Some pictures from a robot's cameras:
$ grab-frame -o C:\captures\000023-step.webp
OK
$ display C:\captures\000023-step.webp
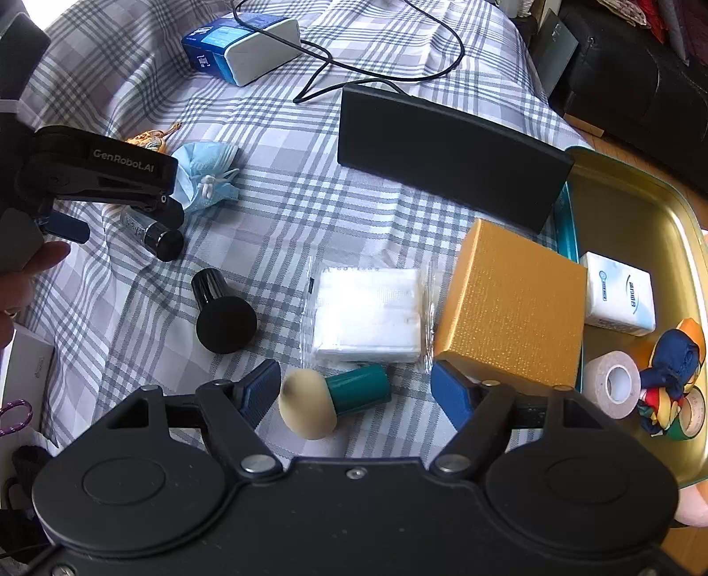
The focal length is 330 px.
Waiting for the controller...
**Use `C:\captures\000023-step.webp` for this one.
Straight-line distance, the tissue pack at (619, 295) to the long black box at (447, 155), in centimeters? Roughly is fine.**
Around 17 centimeters.

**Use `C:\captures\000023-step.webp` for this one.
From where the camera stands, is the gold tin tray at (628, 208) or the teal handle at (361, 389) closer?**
The teal handle.

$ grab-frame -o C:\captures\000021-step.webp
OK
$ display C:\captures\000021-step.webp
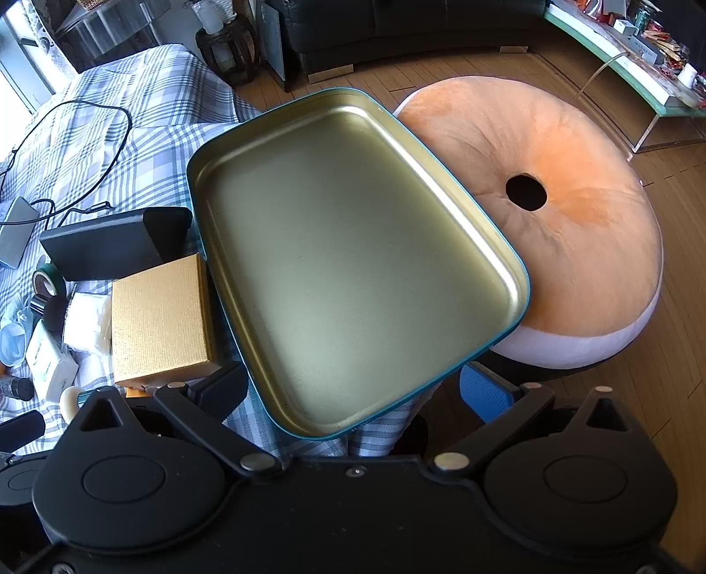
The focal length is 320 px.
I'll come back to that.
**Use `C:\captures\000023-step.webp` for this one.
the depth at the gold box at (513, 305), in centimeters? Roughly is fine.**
Around 17 centimeters.

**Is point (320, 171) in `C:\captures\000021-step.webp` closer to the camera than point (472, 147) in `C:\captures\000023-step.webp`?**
No.

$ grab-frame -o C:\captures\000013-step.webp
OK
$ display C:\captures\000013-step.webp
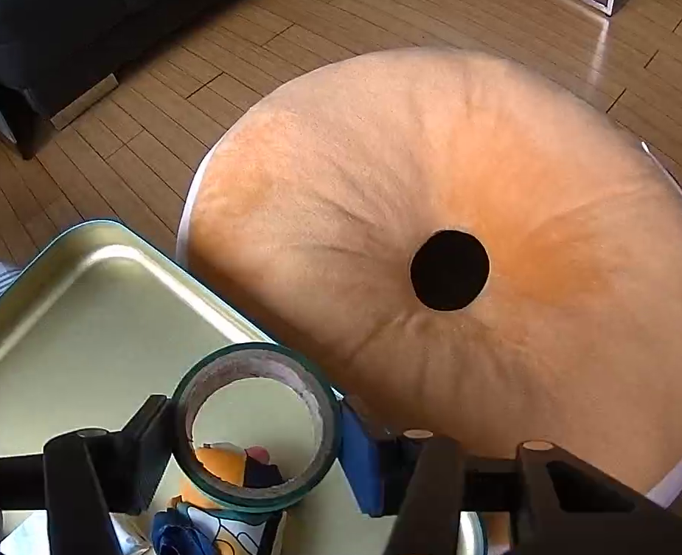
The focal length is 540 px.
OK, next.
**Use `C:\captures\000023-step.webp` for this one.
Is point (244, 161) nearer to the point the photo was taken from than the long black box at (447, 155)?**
No.

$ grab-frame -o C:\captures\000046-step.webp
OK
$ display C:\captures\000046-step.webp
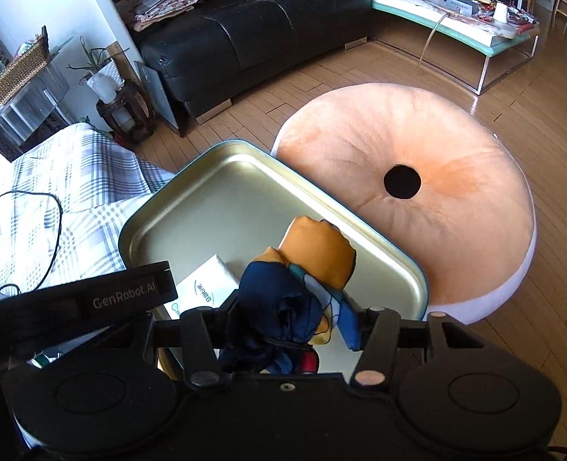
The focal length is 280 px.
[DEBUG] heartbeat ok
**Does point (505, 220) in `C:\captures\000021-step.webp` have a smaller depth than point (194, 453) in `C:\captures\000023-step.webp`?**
No.

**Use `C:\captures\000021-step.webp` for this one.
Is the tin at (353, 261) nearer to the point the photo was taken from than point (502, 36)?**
Yes.

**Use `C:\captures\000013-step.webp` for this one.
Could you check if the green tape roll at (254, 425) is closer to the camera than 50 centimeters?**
Yes.

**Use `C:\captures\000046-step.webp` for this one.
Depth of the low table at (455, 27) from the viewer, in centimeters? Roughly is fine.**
Around 72 centimeters.

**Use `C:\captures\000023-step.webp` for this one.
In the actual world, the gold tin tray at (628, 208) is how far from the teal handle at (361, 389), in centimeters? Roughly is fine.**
Around 32 centimeters.

